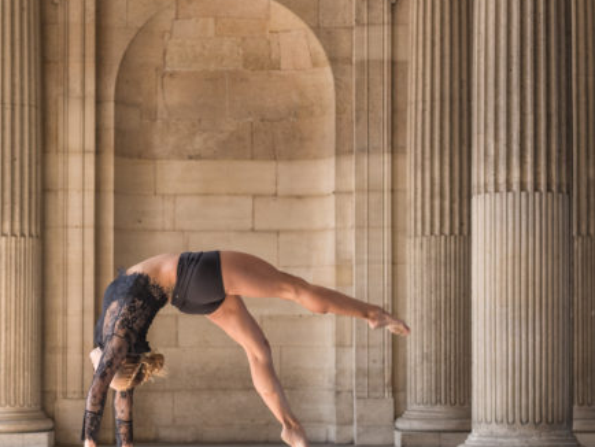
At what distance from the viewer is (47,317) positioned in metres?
31.8

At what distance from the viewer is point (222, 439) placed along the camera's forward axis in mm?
33077

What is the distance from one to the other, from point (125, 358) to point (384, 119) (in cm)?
1817

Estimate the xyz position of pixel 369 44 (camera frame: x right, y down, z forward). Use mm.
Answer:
(1615, -4026, 32875)

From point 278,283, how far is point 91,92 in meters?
18.3

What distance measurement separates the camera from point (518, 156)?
22817mm

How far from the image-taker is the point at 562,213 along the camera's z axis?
22825 millimetres

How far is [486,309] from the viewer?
74.7ft

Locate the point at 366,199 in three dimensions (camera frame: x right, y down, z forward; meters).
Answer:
(1.55, -0.54, 32.61)

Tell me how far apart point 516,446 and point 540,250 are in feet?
9.97

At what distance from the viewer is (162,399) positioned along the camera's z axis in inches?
1303

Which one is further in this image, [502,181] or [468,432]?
[468,432]

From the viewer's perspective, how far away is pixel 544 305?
22424 mm

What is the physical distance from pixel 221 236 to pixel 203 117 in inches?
113

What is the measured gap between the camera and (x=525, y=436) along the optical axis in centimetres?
2243

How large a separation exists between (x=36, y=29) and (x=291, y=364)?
376 inches

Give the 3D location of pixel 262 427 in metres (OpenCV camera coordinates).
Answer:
(-0.80, 4.68, 33.22)

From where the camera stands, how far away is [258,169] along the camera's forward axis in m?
34.1

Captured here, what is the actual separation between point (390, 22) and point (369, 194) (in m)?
3.89

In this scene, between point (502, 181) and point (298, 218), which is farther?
point (298, 218)

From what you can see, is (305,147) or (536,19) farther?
(305,147)
